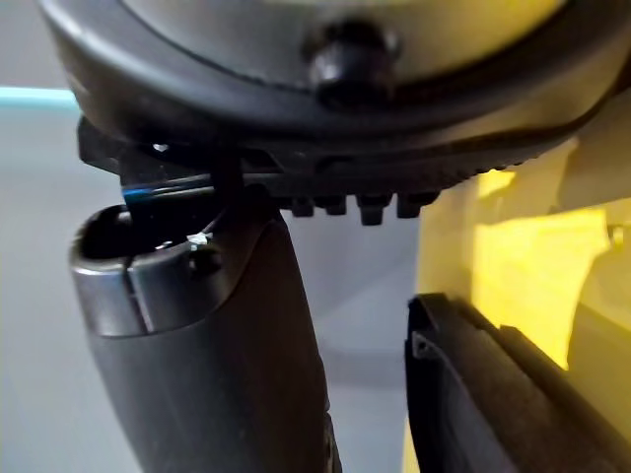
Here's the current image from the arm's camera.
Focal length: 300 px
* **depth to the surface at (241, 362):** 6.0 centimetres
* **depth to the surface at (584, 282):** 11.9 centimetres
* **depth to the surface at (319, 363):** 9.0 centimetres
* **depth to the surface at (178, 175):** 6.4 centimetres
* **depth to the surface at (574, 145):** 13.0 centimetres
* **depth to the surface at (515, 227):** 17.1 centimetres
